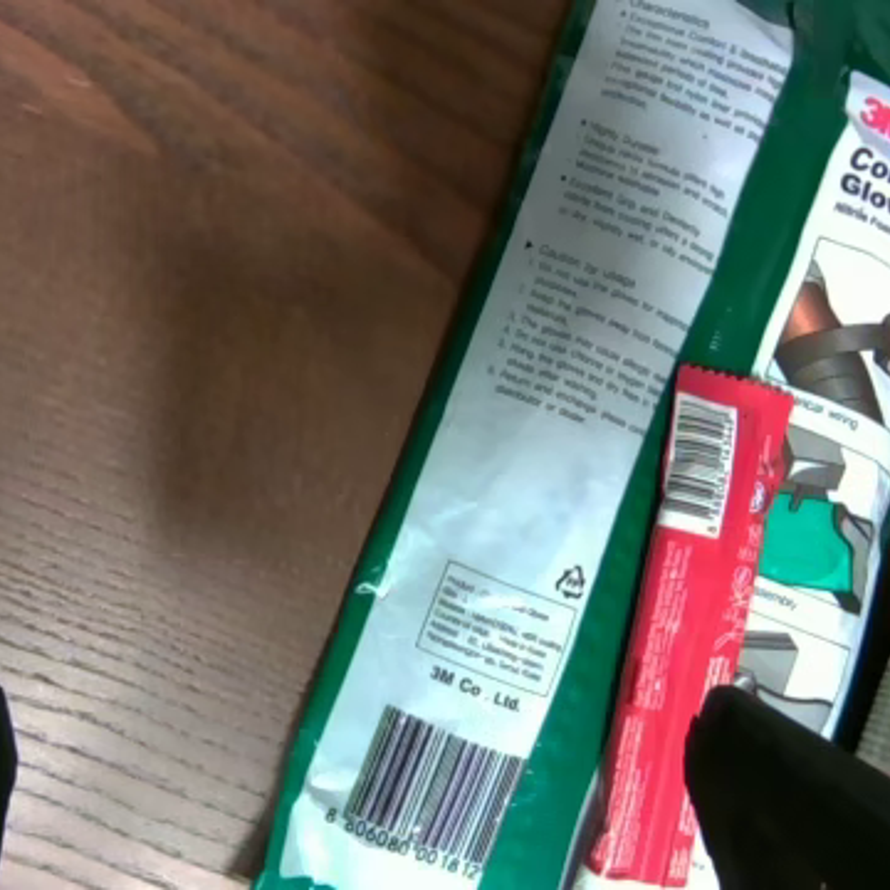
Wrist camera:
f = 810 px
> Relative to where the hand is now, is the red snack bag seen at <730, 411> left or right?
right
> what move, relative to the hand itself, reaches the green pack seen at <775, 176>
right by 11 cm, up by 4 cm, forward by 14 cm
> the move, not forward, that aims the claw at the black printed barcode seen at <433, 787>?
right by 2 cm, down by 9 cm
> Along the gripper's pointing direction, would the red snack bag seen at <730, 411> lie beyond a 6.6 cm advance?
yes
> Teleop check — nudging the hand 20 cm forward, would it still be short of the black printed barcode seen at <433, 787>?
no
